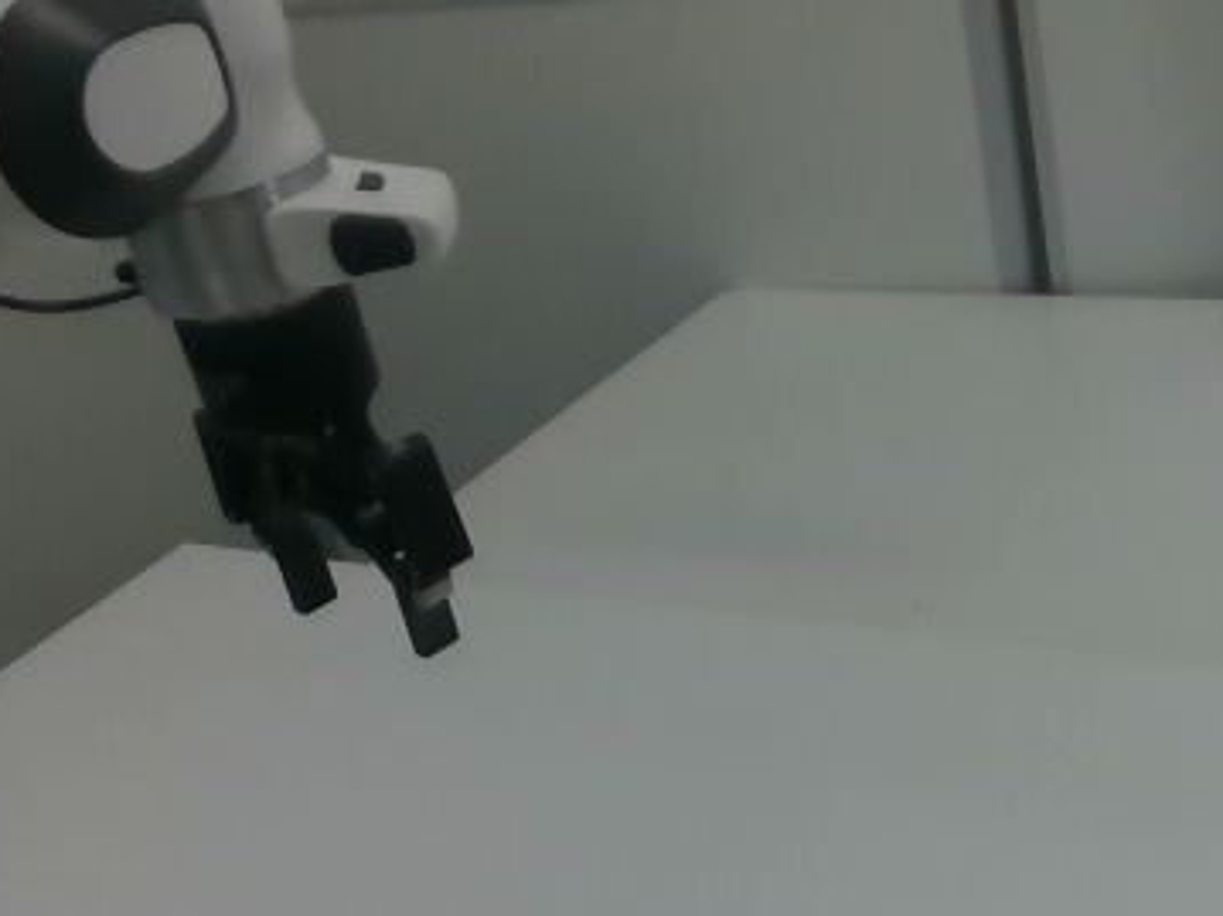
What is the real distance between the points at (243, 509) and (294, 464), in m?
0.071
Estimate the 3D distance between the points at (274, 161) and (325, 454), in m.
0.127
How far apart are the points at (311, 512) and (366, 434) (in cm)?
5.6
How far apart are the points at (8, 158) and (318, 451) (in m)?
0.206
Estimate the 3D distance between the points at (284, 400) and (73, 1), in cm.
18.8
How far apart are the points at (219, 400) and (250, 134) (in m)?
0.116
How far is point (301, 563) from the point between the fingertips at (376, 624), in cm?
5.0
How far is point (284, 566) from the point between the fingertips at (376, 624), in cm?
5.3
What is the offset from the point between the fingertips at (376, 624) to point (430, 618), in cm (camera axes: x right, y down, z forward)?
3.5, 0.0, -4.8
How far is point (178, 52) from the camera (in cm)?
74.0
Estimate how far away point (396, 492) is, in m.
0.865
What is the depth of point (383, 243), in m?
0.833
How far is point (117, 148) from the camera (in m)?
0.722
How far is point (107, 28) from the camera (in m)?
0.715
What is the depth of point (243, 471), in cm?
95.5
